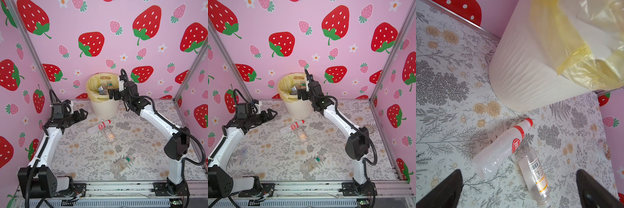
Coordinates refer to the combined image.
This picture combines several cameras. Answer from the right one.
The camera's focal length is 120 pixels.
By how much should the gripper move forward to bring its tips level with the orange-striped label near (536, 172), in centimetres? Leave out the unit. 14.4
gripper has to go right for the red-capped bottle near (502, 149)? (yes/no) no
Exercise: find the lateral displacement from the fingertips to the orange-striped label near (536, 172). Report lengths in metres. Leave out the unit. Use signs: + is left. -0.044
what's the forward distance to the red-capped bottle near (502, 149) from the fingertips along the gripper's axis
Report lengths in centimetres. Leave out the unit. 14.2
